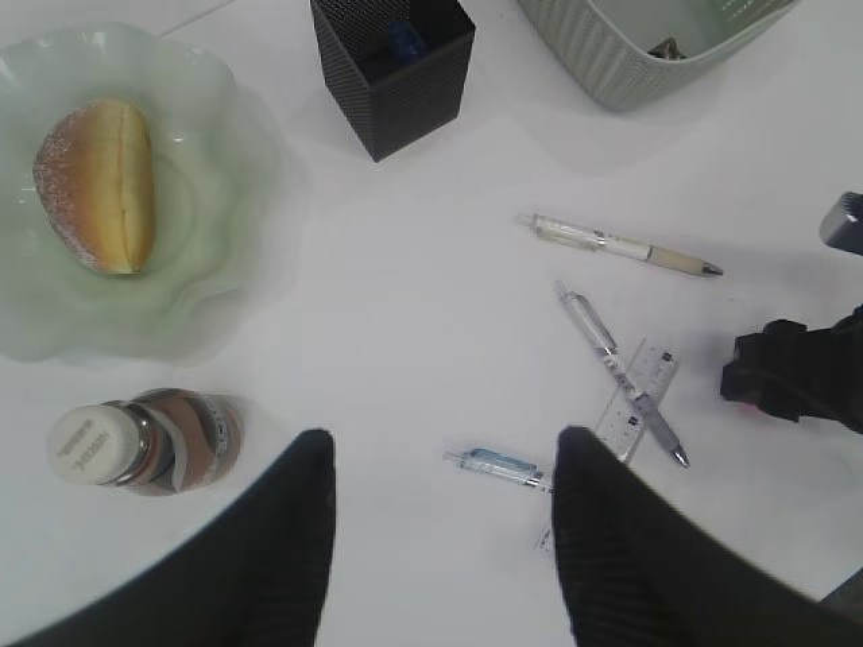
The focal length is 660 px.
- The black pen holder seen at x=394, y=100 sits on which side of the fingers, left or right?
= left
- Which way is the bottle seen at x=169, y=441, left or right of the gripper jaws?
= left
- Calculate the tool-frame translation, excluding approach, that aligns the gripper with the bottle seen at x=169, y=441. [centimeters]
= left 12.8, down 10.3
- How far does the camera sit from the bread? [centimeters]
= 40.0
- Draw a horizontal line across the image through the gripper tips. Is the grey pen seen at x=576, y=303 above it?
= yes
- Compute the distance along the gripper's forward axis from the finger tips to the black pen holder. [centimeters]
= 31.0
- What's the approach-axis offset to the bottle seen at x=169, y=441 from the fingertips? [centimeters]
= 16.9
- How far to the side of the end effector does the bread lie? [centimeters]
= left 20.6
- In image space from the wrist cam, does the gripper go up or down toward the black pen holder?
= up
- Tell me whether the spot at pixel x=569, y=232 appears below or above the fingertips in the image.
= above
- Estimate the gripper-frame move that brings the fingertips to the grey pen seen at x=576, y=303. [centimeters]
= right 9.3, down 9.1, forward 32.1
